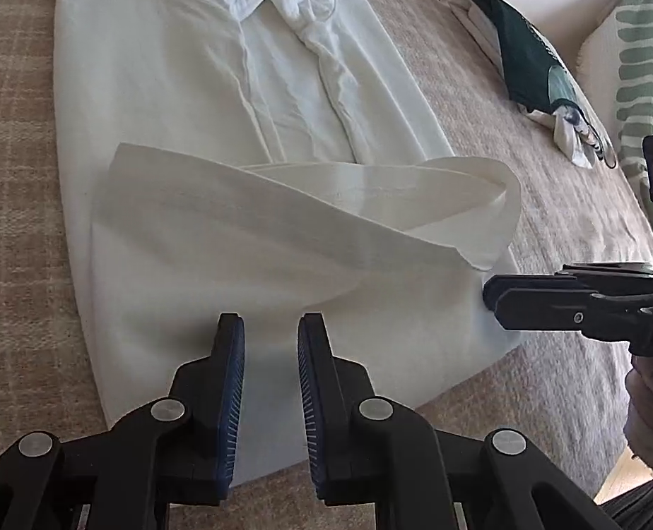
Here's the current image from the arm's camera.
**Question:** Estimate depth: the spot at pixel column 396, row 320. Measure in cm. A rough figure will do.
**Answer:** Looks like 17 cm.

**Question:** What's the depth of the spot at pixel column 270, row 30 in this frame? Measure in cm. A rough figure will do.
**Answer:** The spot at pixel column 270, row 30 sits about 23 cm away.

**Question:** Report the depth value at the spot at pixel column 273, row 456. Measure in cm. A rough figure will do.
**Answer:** About 13 cm from the camera.

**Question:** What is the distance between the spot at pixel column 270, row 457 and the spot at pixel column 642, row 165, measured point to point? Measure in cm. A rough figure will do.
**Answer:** They're about 93 cm apart.

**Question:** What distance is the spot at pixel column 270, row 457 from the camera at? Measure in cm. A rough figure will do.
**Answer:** It's roughly 13 cm from the lens.

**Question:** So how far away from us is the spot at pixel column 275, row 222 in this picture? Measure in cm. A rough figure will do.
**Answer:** Somewhere near 14 cm.

